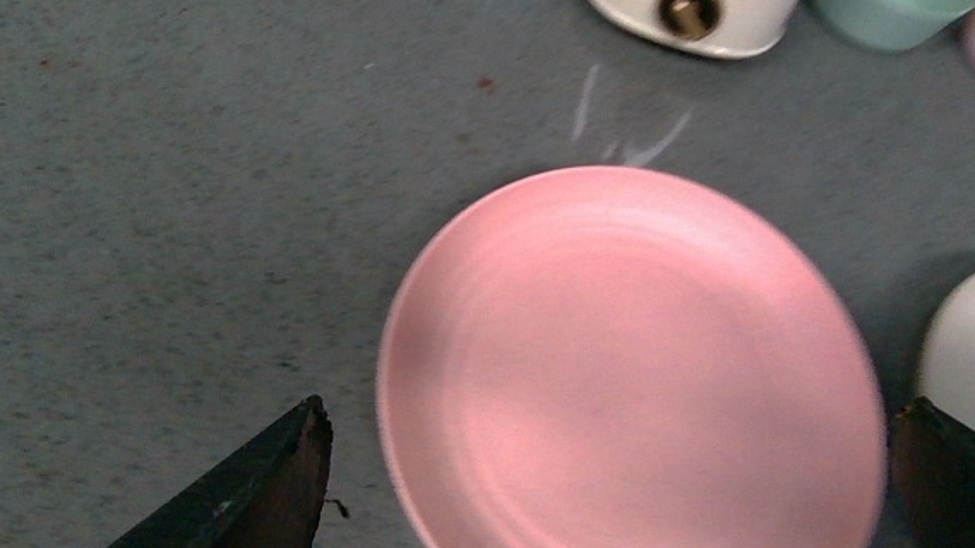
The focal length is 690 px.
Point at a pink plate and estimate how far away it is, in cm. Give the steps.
Position in the image: (629, 403)
Edges: (381, 422), (881, 422)
Span in pixels = 881 - 381 = 500 px
Real span ≈ 22.5 cm
Distance from the camera = focal length × real span / span in pixels = 690 × 22.5 / 500 = 31.1 cm
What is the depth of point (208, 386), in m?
0.285
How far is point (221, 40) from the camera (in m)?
0.378
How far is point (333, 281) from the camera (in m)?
0.320
